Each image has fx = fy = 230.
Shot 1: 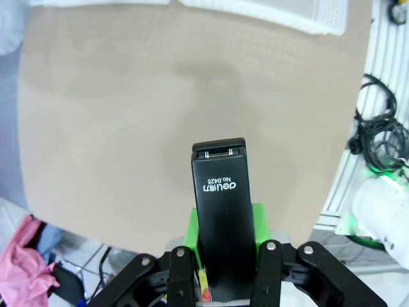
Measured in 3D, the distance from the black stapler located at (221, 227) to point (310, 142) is 281 mm.
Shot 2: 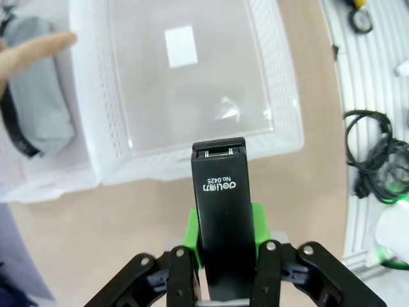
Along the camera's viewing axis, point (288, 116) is 225 mm out.
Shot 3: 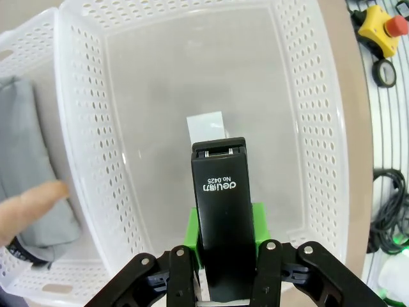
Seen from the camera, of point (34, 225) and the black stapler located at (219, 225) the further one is point (34, 225).
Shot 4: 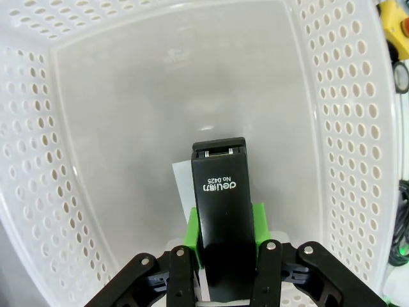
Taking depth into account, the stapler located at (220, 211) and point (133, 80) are 103 mm apart.
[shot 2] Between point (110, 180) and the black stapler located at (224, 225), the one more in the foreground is the black stapler located at (224, 225).
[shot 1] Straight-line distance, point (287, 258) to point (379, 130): 494 mm.
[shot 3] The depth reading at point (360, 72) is 221 mm.
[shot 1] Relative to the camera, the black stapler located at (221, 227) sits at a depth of 109 mm.
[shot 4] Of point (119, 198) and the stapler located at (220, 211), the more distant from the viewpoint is point (119, 198).
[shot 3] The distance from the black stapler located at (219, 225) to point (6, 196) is 219 mm.
